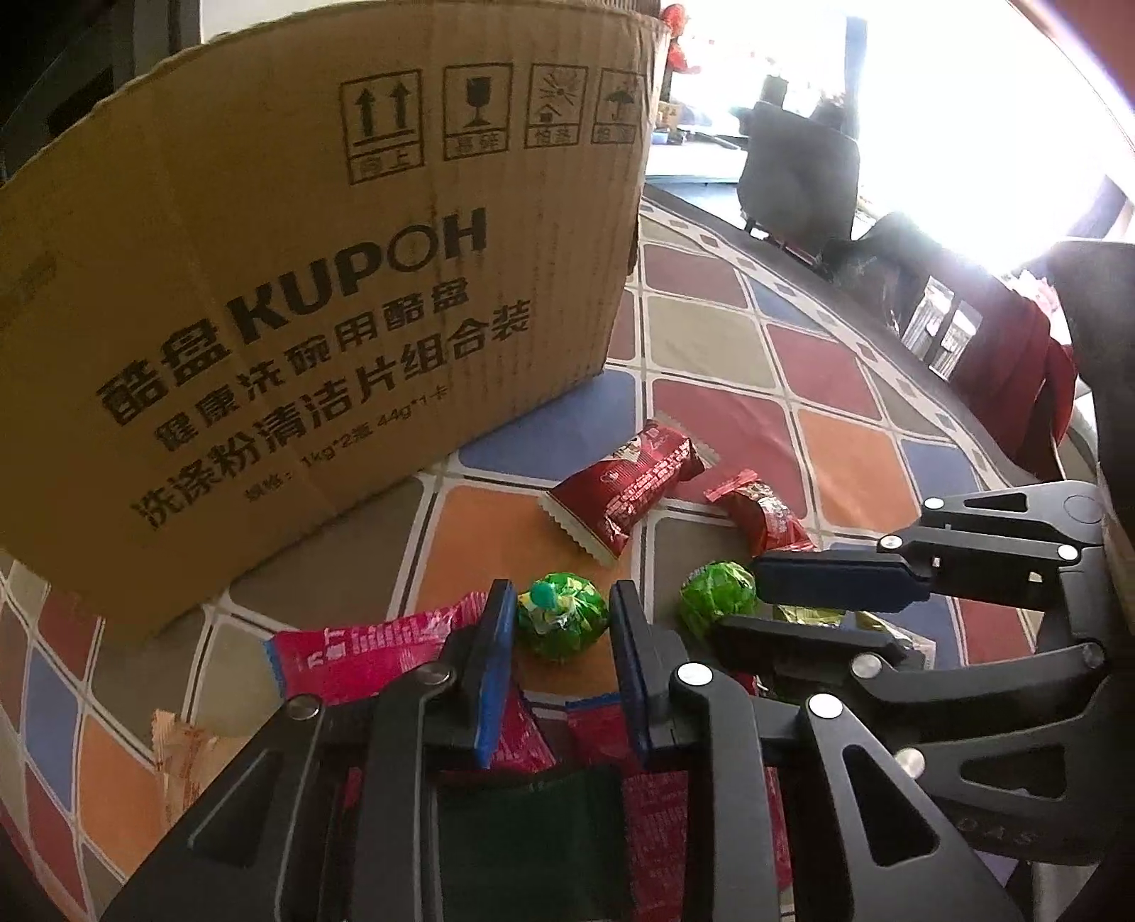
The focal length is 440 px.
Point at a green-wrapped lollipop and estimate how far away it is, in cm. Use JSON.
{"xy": [561, 615], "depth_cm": 10.6}
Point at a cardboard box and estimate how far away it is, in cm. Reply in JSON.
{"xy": [333, 245], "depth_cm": 7.2}
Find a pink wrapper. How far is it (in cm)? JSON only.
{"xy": [337, 664], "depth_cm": 9.4}
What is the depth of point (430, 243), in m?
0.088
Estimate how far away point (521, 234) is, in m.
0.102
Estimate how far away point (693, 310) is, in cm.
23.1
